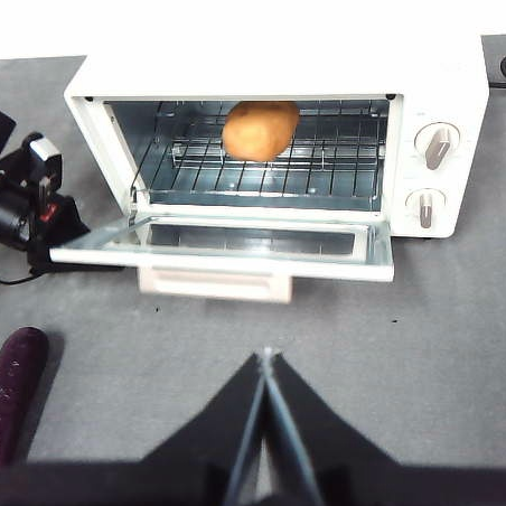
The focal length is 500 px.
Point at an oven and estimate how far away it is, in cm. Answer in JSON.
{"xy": [440, 67], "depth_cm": 41.4}
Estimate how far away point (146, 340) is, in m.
0.521
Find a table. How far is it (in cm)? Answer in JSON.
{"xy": [485, 337], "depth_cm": 48.9}
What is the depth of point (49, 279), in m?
0.583
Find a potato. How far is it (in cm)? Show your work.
Pixel: (259, 131)
Edges: (222, 131), (294, 131)
Size in the image = 294 − 222 = 72 px
Real size ≈ 7.0 cm
Distance = focal length × real size ÷ size in the image = 500 × 7.0 ÷ 72 = 48.6 cm
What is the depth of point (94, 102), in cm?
46.0
